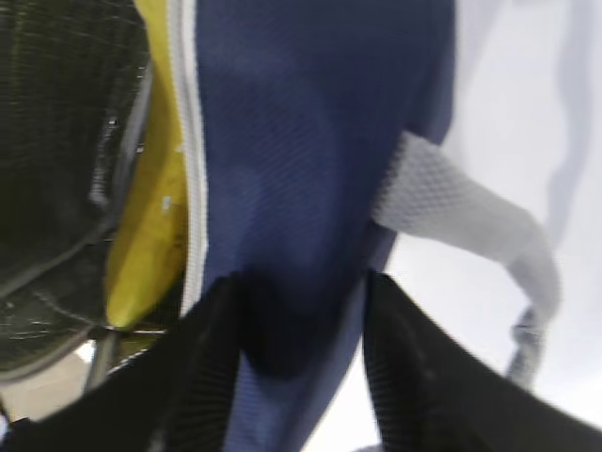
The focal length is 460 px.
Between the point at x=510, y=386 and the point at x=494, y=157, the object deeper in the scene is the point at x=494, y=157.
In camera coordinates, the banana @ x=151, y=226 has a depth of 25.0 cm.
Between the point at x=197, y=368 and the point at x=248, y=307, the more distant from the lens is the point at x=248, y=307.
The estimated depth of the point at x=272, y=187 from the camera is 11.4 cm.
The distance of the banana @ x=151, y=226 from the point at x=103, y=332 is about 6.5 cm.
